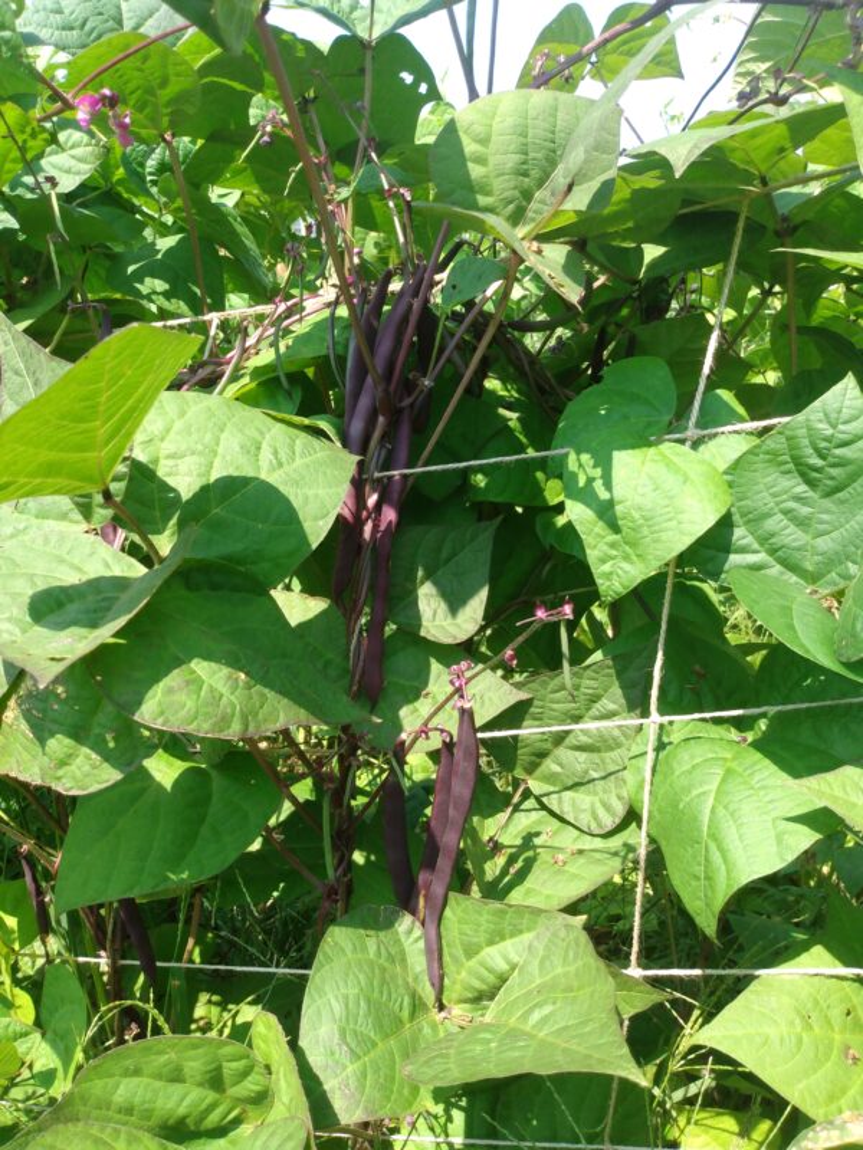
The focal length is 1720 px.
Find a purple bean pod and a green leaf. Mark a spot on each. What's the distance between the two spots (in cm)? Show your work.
Purple bean pod: at (452, 841), depth ≈ 80.0 cm
Green leaf: at (216, 661), depth ≈ 75.2 cm
Gap in the image plane ≈ 13.5 cm
Depth gap = 80.0 - 75.2 = 4.8 cm
Total distance = √(gap in the image plane² + depth gap²) = √(13.5² + 4.8²) = 14.3 cm
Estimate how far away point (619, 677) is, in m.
0.850
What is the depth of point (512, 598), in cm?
97.1
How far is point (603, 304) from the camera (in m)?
0.981
